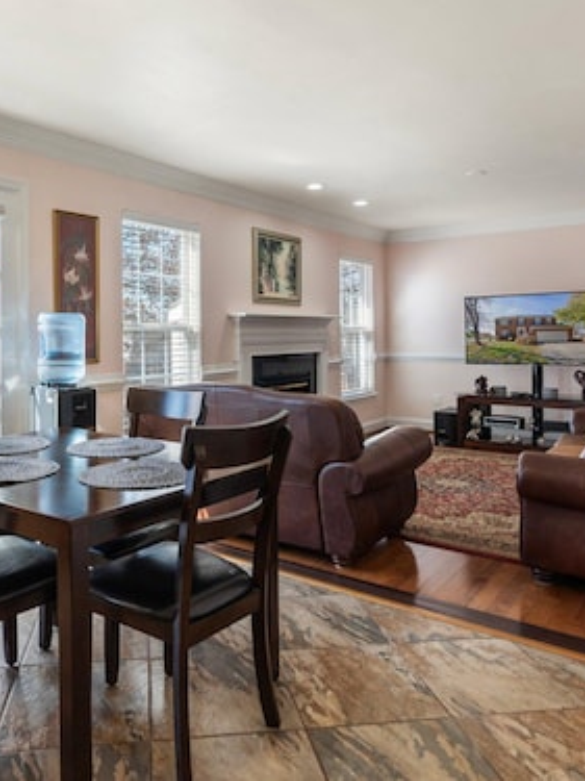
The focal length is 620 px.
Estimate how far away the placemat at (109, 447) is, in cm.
226.8
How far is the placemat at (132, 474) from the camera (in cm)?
185.9
